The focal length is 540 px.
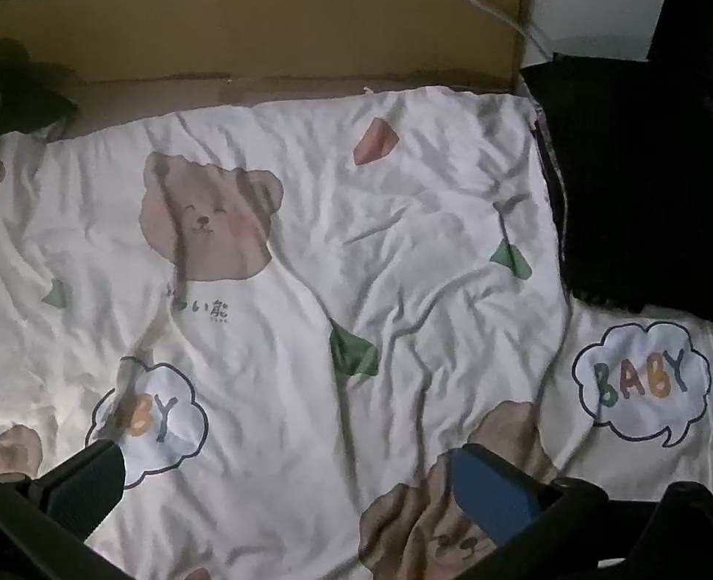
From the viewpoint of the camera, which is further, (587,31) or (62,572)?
(587,31)

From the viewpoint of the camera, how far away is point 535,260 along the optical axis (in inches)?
23.37

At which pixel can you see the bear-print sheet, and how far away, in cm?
[303,277], 60.0 cm

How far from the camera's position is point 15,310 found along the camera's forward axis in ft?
1.929

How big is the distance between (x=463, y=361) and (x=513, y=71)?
1.464ft

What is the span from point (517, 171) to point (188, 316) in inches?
17.00

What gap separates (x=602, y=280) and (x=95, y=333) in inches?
22.09

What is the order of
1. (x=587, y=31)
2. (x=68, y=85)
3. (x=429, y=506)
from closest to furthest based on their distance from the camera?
1. (x=429, y=506)
2. (x=587, y=31)
3. (x=68, y=85)

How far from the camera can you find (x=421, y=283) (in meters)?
0.593

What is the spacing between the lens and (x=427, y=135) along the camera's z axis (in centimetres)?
70.0

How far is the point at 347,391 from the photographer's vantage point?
1.738ft

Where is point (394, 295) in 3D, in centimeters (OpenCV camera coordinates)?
(4.1, 0.6, 58.5)

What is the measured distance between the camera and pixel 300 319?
571 mm

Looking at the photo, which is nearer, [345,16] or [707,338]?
[707,338]

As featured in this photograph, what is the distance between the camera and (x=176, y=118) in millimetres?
744

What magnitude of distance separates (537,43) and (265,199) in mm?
434

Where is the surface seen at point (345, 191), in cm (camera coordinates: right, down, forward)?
(-1.2, -11.9, 66.1)

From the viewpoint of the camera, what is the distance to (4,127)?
0.713 metres
